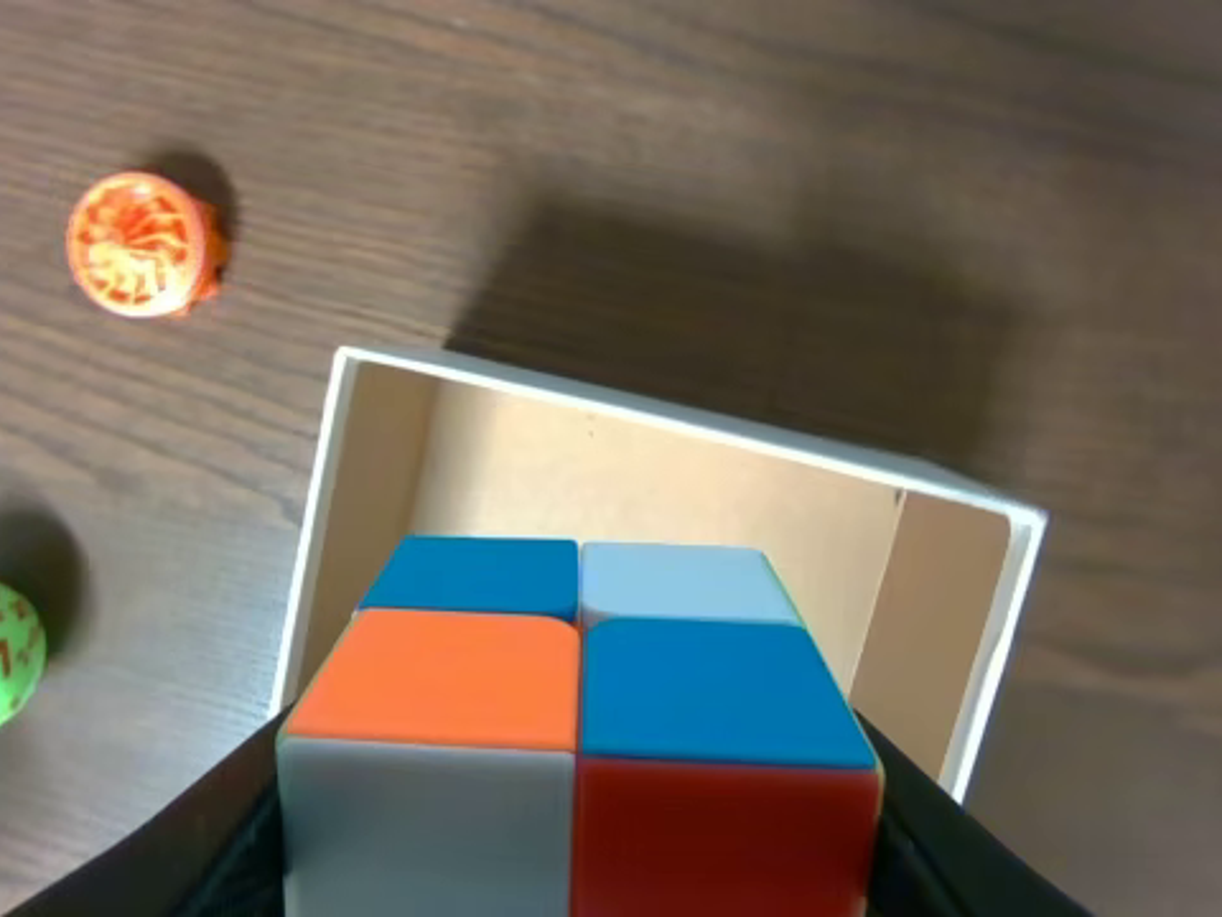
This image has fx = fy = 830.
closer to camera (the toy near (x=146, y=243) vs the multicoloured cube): the multicoloured cube
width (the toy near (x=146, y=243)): 0.06 m
